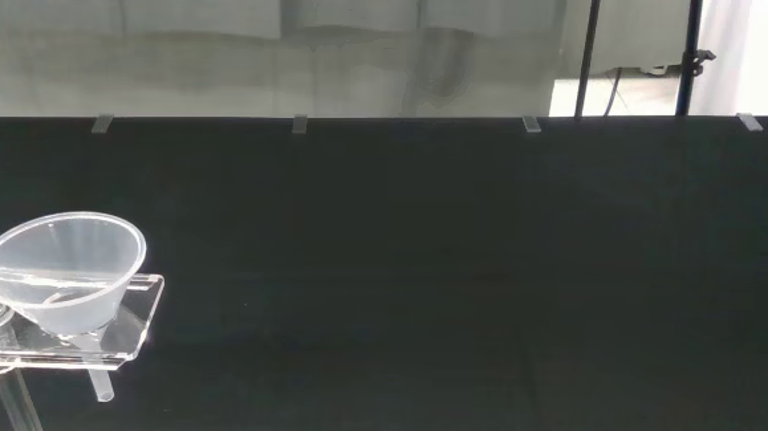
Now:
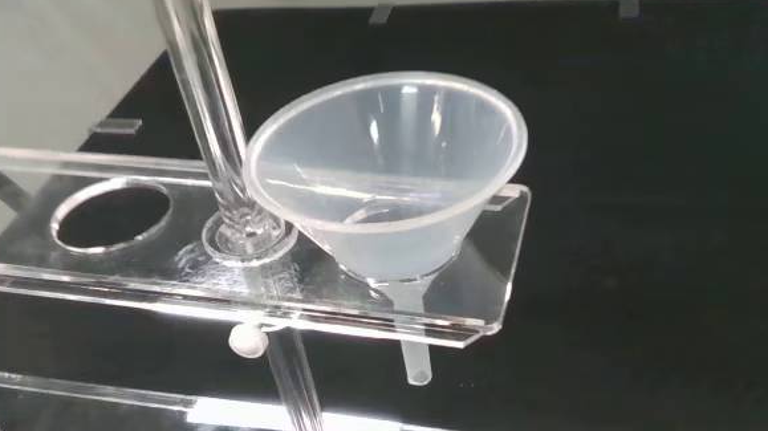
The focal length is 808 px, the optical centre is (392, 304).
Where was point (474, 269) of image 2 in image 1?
[129, 324]
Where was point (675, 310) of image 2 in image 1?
[308, 347]
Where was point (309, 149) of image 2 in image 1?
[20, 258]
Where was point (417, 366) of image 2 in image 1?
[103, 389]
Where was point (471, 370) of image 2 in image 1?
[164, 398]
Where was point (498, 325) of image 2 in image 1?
[134, 355]
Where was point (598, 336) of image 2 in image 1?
[255, 367]
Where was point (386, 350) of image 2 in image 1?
hidden
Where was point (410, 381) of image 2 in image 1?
[99, 399]
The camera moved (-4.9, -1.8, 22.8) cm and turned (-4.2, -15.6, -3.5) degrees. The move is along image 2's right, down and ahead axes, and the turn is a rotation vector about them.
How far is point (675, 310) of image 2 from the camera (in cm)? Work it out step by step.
In image 1: (308, 347)
Lens distortion: small
Corrected for the turn = (308, 347) rotated by (4.2, 15.6, 3.5) degrees = (529, 289)
Disparity in x = 529 − 675 = -146 px
Pixels from centre = 529 − 392 = 137 px
Depth = (focal length × move right − pixels from centre × move ahead) ÷ disparity = (808 × (-4.9) − 137 × 22.8) ÷ (-146) = (-3959.2 − 3123.6) ÷ (-146) = -7082.8 ÷ (-146) = 48.5 cm
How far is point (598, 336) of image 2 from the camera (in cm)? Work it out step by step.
In image 1: (255, 367)
Lens distortion: small
Corrected for the turn = (255, 367) rotated by (4.2, 15.6, 3.5) degrees = (475, 305)
Disparity in x = 475 − 598 = -123 px
Pixels from centre = 475 − 392 = 83 px
Depth = (focal length × move right − pixels from centre × move ahead) ÷ disparity = (808 × (-4.9) − 83 × 22.8) ÷ (-123) = (-3959.2 − 1892.4) ÷ (-123) = -5851.6 ÷ (-123) = 47.6 cm
